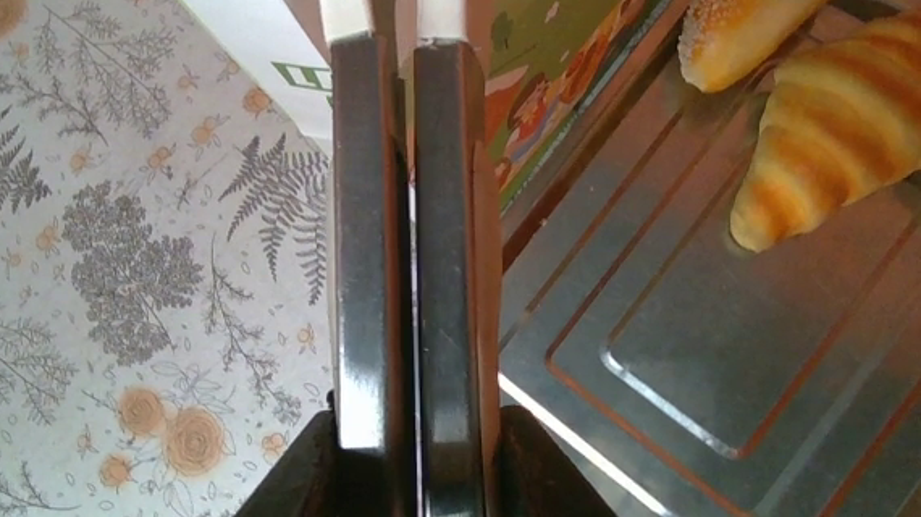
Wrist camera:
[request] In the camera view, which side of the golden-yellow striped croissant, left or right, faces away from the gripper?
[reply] right
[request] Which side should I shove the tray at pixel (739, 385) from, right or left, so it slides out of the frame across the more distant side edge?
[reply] right
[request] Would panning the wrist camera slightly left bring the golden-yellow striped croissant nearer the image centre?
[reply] no
